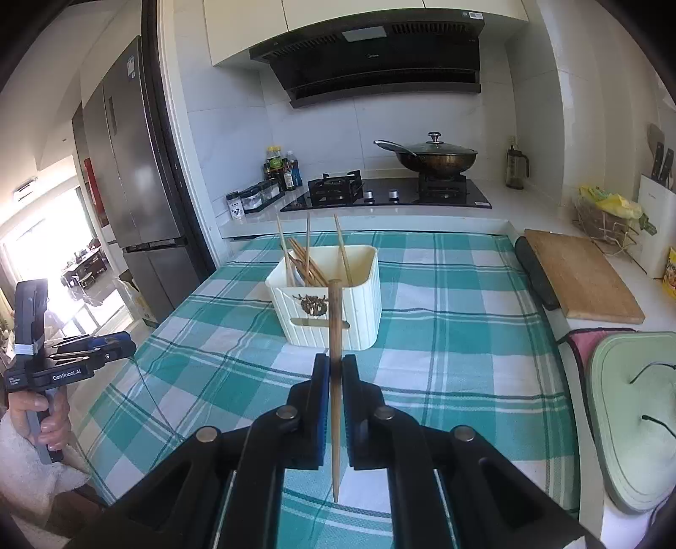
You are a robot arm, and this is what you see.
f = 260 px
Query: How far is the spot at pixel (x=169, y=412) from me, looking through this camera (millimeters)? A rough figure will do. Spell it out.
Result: Three hundred forty-six millimetres
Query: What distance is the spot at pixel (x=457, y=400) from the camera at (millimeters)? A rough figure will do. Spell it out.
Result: Three hundred two millimetres
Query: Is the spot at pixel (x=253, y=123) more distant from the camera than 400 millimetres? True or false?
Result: True
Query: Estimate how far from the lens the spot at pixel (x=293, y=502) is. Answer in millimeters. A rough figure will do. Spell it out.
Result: Two hundred twenty-five millimetres
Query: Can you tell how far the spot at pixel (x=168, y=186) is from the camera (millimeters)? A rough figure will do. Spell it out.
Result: Eight hundred twenty-four millimetres
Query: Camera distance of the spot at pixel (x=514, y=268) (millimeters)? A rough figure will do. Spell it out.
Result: Five hundred four millimetres
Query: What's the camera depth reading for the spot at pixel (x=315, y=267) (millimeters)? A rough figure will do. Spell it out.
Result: Four hundred fifty-seven millimetres
